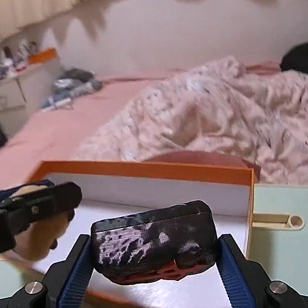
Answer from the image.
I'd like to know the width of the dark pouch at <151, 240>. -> approximately 3.2 cm
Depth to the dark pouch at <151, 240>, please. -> approximately 10.2 cm
